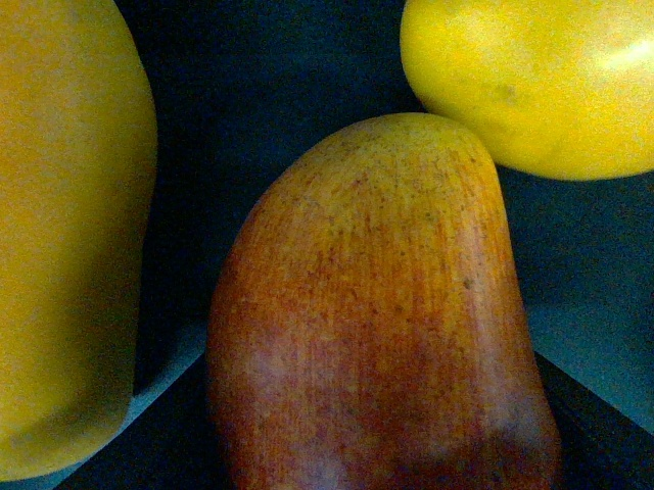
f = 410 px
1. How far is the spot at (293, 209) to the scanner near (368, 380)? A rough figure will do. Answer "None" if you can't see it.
None
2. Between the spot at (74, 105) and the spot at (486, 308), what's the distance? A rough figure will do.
3 inches
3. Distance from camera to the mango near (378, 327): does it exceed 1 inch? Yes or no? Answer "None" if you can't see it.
yes
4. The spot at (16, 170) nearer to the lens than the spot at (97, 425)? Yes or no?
yes
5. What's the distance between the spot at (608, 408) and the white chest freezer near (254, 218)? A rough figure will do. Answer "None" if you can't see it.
None
